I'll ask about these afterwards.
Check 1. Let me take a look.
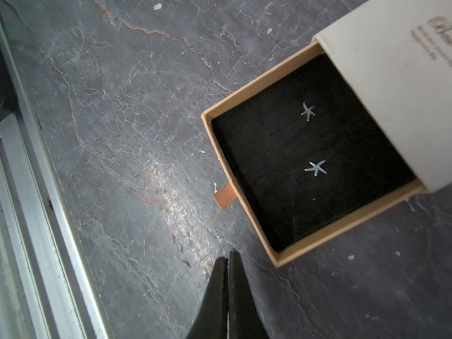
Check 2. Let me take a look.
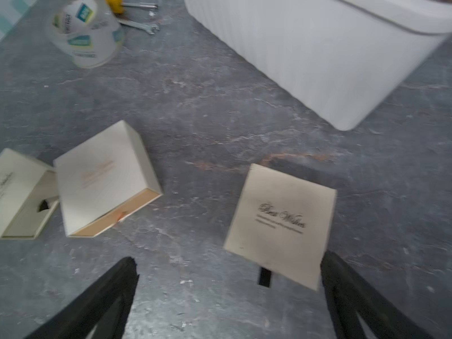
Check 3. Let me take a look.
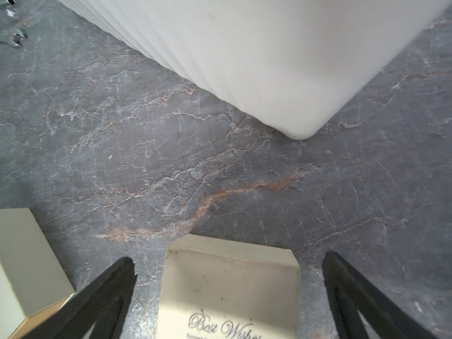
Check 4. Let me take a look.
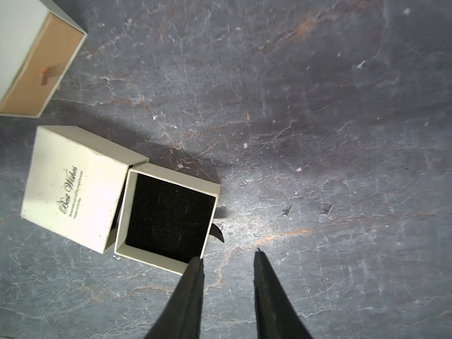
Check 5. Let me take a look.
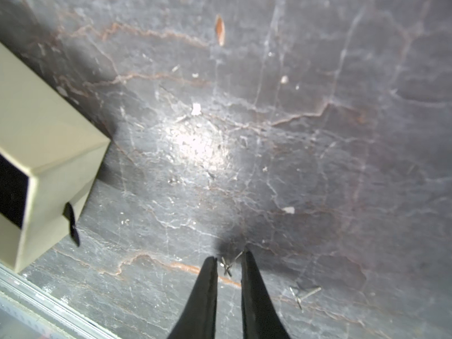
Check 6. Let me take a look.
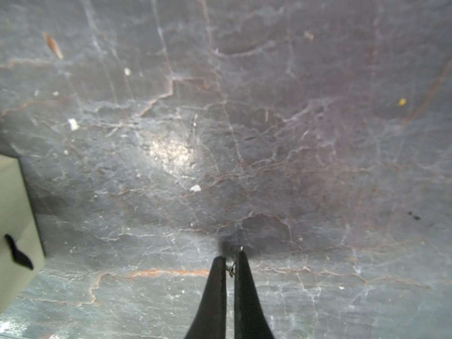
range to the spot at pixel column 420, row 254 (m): 0.09
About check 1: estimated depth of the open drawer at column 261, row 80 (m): 0.12
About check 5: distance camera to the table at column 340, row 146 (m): 0.06
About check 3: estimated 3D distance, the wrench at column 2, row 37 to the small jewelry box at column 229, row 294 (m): 0.37
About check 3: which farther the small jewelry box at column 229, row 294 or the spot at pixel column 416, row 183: spot at pixel column 416, row 183
